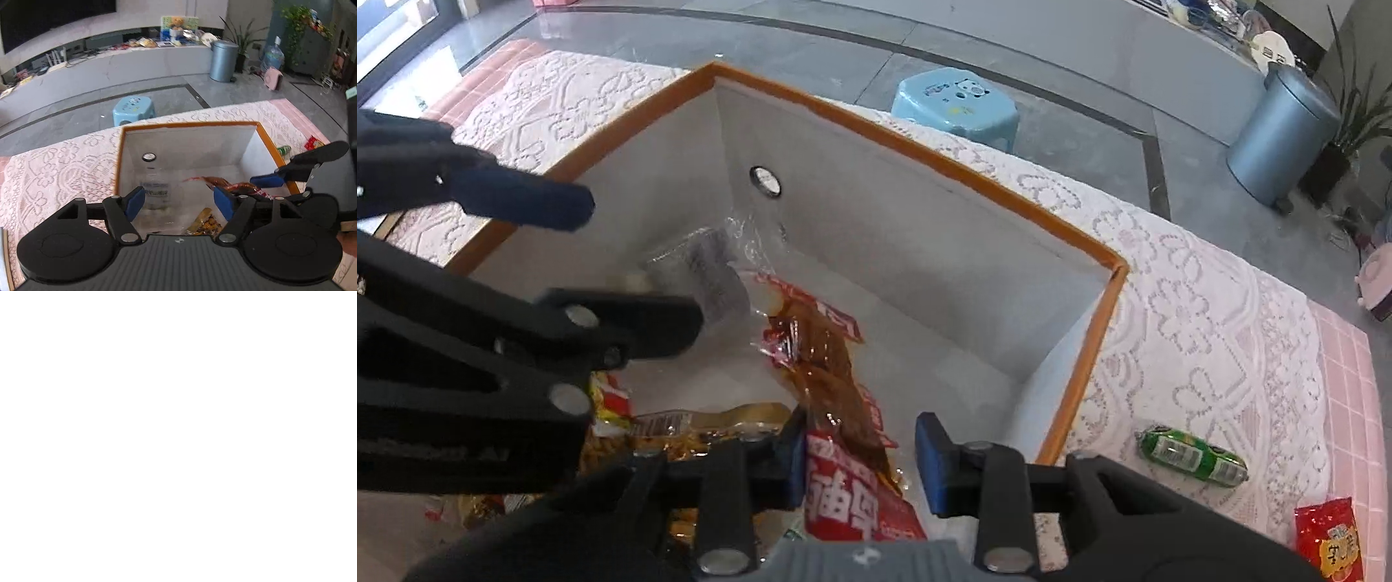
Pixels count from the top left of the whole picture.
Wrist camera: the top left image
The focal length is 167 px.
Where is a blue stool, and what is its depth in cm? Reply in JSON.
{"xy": [134, 110], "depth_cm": 88.0}
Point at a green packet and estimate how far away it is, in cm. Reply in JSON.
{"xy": [282, 149], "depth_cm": 34.3}
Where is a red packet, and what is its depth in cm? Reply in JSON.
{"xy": [313, 142], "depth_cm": 36.9}
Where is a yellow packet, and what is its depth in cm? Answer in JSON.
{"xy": [204, 221], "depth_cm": 22.8}
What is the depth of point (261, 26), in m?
1.577
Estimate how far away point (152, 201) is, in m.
0.254
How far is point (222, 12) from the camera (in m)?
1.353
